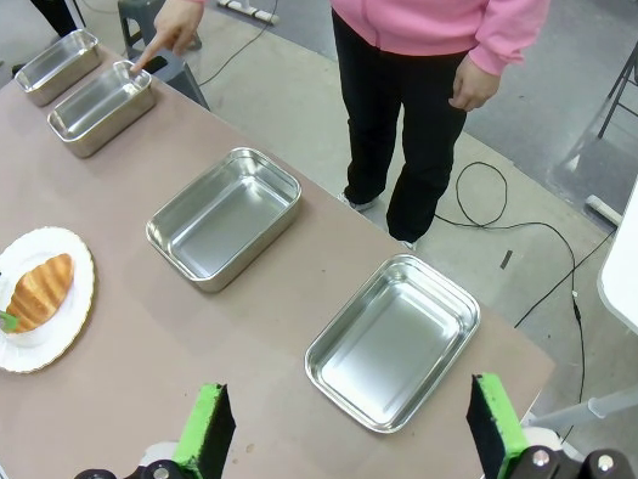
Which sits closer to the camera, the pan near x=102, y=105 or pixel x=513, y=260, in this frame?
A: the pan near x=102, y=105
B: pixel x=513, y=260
A
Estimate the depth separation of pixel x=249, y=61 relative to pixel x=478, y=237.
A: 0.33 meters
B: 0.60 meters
B
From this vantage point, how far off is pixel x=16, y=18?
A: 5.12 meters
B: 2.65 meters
B
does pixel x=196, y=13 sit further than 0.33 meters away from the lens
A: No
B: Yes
B
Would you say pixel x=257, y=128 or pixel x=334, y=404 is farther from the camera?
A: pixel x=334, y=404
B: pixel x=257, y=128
B
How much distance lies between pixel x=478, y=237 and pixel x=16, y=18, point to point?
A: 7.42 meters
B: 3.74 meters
B
